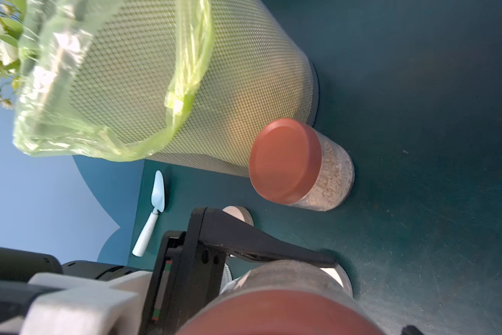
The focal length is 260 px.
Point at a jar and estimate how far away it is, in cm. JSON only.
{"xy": [301, 166], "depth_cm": 24.1}
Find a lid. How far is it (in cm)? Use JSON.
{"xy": [286, 147], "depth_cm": 25.5}
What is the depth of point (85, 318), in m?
0.068
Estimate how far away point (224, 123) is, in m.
0.275
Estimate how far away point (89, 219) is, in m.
0.681
